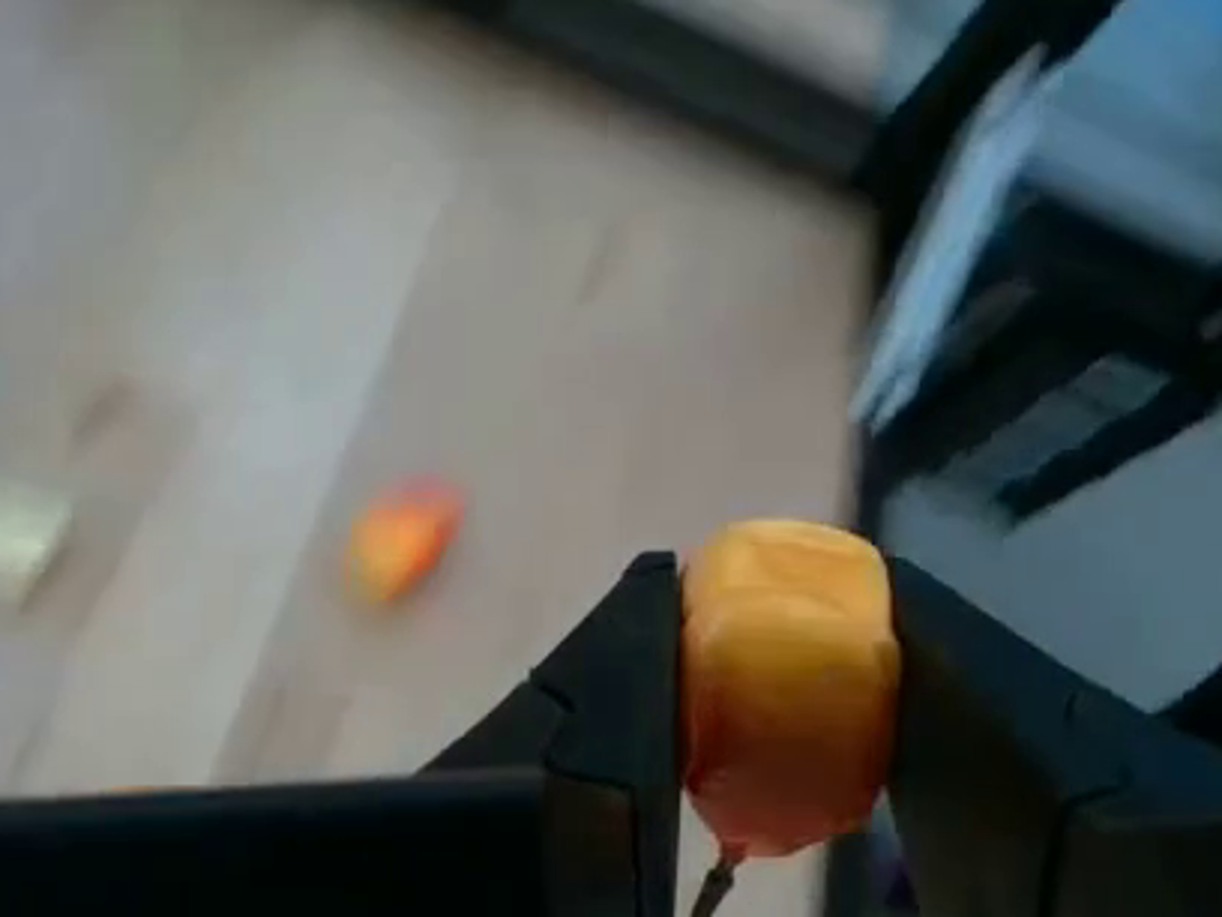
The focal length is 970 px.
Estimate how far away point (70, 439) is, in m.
0.29
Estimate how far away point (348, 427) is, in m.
0.33
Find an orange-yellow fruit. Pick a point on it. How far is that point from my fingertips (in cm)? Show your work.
Where the fingertips would meet: at (777, 593), depth: about 11.0 cm
Orange-yellow fruit: at (789, 648), depth: about 8.7 cm
Forward = object depth - fingertip depth = 8.7 - 11.0 = -2.3 cm
Right of the fingertips: about -0.1 cm
Down from the fingertips: about 0.1 cm
Distance = sqrt(forward^2 + right^2 + down^2) = sqrt((-2.3)^2 + (-0.1)^2 + 0.1^2) = 2.3 cm
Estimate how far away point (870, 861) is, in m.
0.32
